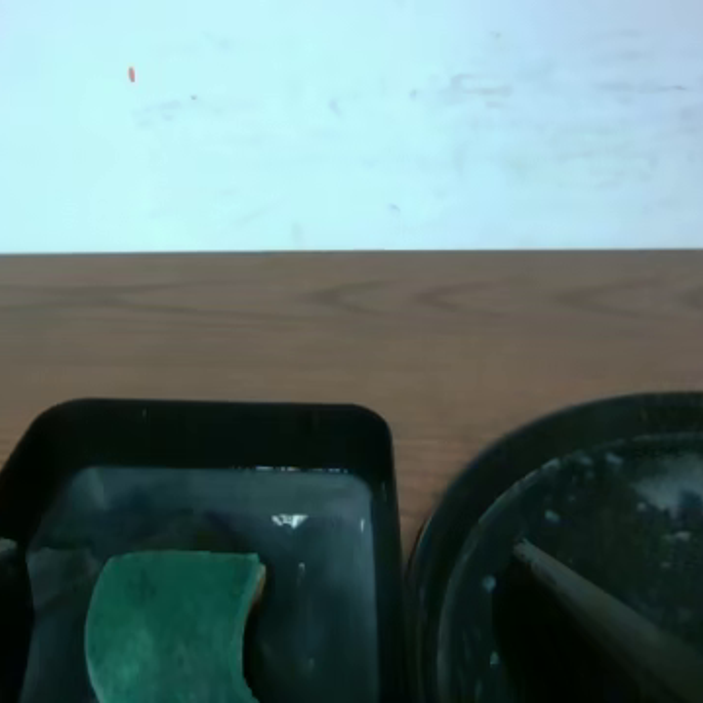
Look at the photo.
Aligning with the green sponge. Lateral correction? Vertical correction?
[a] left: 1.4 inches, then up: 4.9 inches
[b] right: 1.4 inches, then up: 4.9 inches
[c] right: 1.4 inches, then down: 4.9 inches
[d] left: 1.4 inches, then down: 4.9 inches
d
